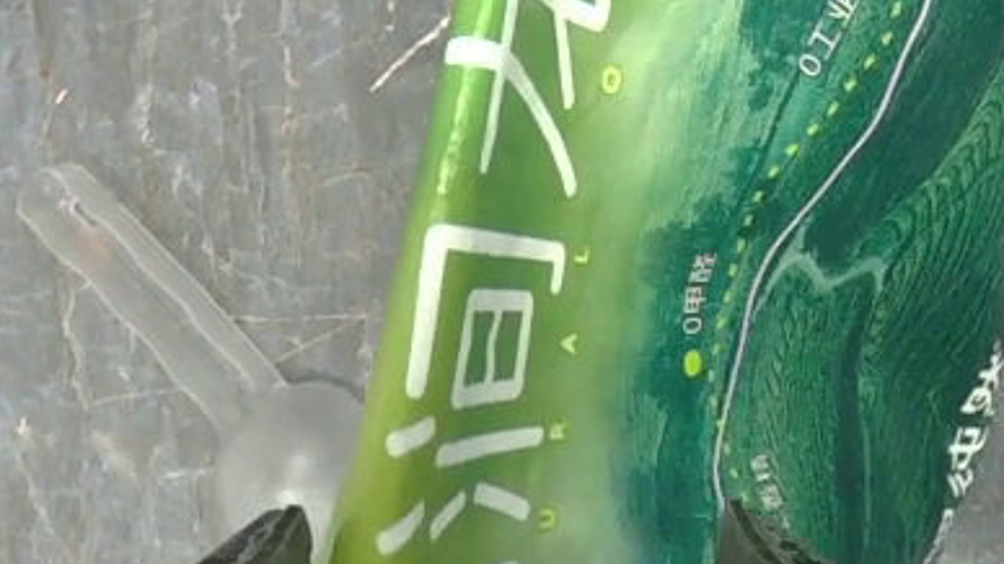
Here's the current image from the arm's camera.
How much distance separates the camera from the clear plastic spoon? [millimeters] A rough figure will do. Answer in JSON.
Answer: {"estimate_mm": 398}
